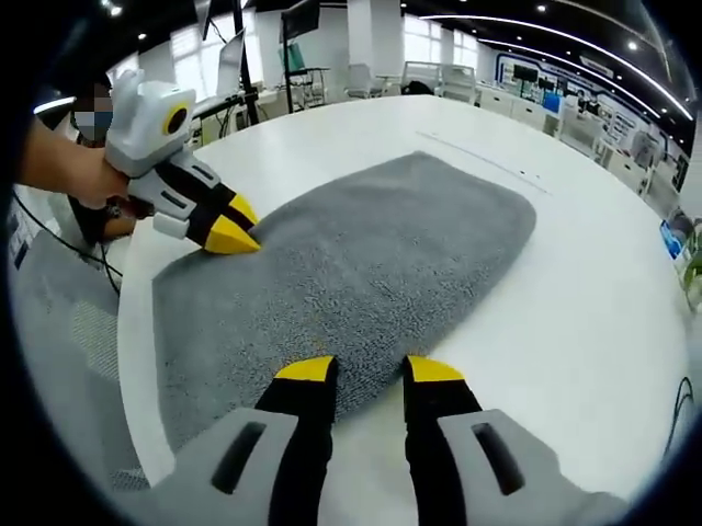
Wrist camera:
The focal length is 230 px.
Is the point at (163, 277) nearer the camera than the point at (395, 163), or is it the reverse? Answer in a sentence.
It looks like the point at (163, 277) is nearer.
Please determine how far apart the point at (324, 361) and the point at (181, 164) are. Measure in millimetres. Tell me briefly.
roughly 213 millimetres
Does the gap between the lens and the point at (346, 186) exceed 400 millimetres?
no
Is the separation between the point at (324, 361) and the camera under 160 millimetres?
yes
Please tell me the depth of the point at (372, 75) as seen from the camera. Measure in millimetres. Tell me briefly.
About 2773 millimetres from the camera.
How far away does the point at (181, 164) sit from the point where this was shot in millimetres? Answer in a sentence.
It's 158 millimetres away.
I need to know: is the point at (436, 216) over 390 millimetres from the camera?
no
